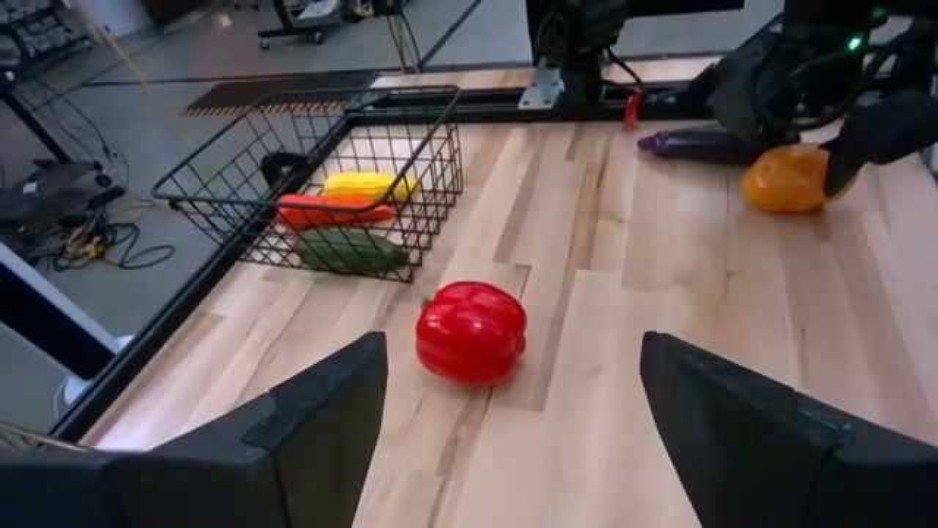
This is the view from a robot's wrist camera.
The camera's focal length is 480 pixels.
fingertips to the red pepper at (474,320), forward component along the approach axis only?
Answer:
22.4 cm in the pointing direction.
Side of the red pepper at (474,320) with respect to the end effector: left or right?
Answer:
Left!
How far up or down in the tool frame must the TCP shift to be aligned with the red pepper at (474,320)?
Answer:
Move the gripper 10.2 cm down.
